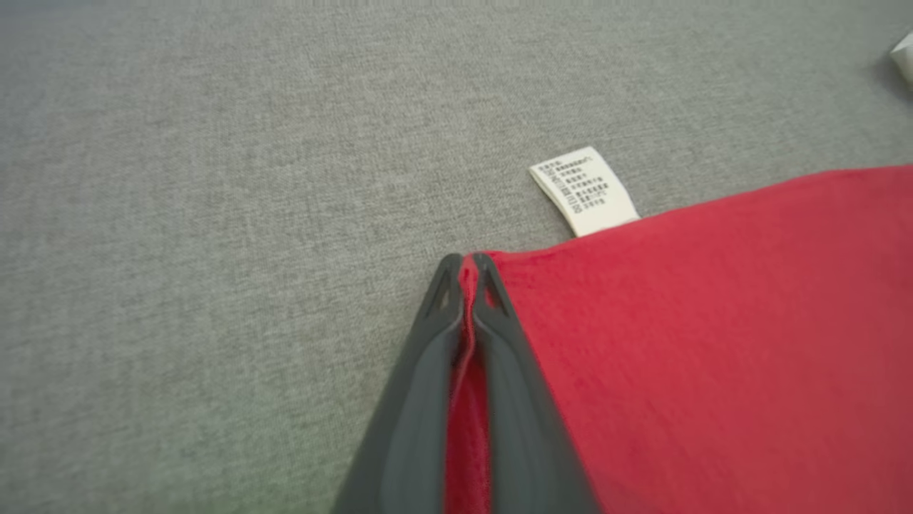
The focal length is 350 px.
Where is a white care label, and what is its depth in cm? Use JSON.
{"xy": [585, 189], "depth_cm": 11.1}
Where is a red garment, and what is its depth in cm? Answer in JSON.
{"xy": [713, 342], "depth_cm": 9.6}
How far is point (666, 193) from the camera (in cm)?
11.5
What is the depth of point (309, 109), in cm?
11.7
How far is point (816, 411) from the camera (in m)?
0.091
